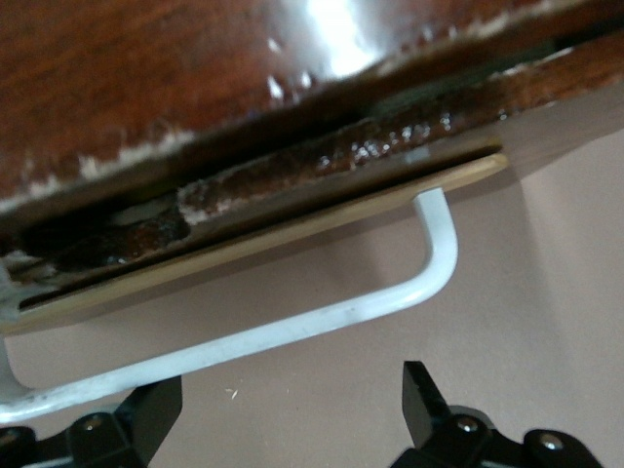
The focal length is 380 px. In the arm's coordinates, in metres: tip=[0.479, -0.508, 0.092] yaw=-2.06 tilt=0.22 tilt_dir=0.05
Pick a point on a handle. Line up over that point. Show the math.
Handle: pixel (22, 402)
Going straight down, the gripper lands at: (317, 342)
Gap right in the image: about -0.070 m
Gap up in the image: about 0.009 m (as if seen from straight overhead; perspective puts the point's pixel below the landing spot)
Image right, in the arm's axes = (cos(yaw), sin(yaw)) = (cos(-2.06), sin(-2.06)) = (-0.470, -0.883)
Image up, in the arm's axes = (-sin(yaw), cos(yaw)) = (0.883, -0.470)
Move = gap right * image right + gap up * image up = -0.070 * (-0.470, -0.883) + 0.009 * (0.883, -0.470) = (0.041, 0.058) m
Target = tip + move = (0.479, -0.508) + (0.041, 0.058) = (0.520, -0.450) m
Length of the move = sqrt(0.041^2 + 0.058^2) = 0.071 m
Lined up already (within 0.02 m)? 0.071 >= 0.02, so no
